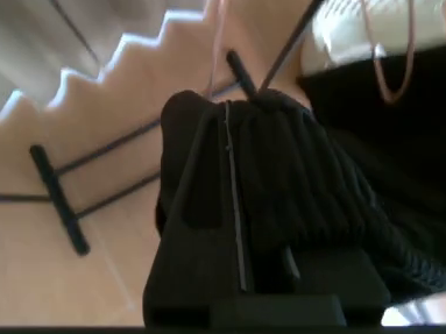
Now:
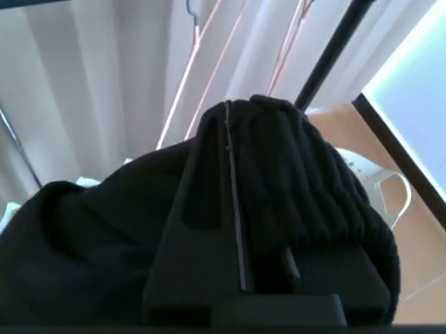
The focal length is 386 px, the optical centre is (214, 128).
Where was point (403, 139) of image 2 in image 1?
out of view
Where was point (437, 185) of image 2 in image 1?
out of view
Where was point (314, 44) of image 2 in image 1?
out of view
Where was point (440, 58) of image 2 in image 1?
out of view
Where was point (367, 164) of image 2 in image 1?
out of view
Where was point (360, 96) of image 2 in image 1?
out of view
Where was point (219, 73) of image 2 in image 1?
out of view
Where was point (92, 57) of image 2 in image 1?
out of view
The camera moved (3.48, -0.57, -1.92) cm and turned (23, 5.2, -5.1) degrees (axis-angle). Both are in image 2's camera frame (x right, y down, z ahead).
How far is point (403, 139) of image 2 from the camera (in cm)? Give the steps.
Same point in image 1: out of view, so can't triangulate
Depth ~ 165.3 cm
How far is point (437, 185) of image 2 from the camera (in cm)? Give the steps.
Same point in image 1: out of view, so can't triangulate
Depth ~ 156.2 cm
